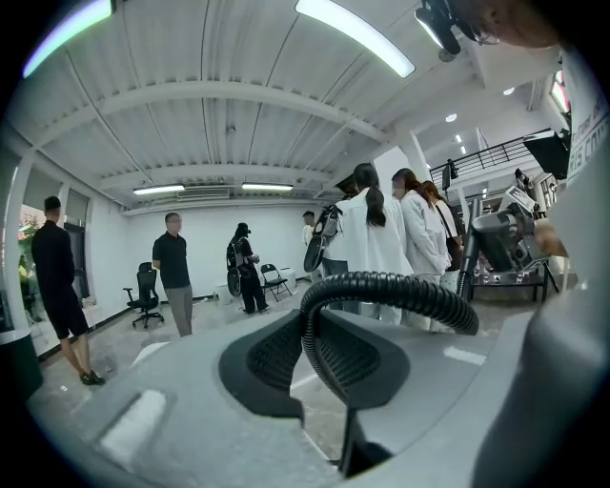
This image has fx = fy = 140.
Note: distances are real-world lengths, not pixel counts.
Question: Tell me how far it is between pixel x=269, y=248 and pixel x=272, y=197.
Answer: approximately 146 centimeters

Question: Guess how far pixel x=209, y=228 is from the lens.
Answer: approximately 322 centimeters

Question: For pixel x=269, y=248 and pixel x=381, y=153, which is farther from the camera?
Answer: pixel x=269, y=248

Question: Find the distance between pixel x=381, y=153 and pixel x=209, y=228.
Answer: approximately 418 centimeters

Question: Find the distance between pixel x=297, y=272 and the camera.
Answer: approximately 427 centimeters

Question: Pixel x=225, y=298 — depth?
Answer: approximately 280 centimeters

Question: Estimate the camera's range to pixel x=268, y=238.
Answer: approximately 393 centimeters

